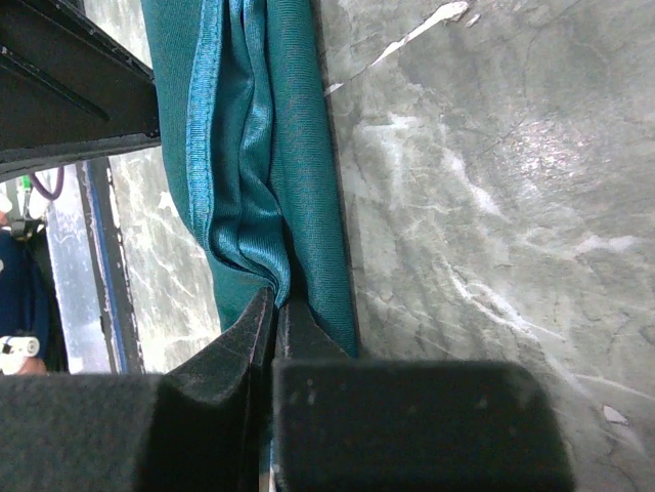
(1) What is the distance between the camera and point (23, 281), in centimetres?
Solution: 98.1 centimetres
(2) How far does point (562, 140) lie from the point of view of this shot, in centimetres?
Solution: 8.3 centimetres
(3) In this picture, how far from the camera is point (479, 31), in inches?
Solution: 3.6 inches
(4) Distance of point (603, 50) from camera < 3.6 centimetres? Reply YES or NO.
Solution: NO
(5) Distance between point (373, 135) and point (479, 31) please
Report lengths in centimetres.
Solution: 3.6 centimetres
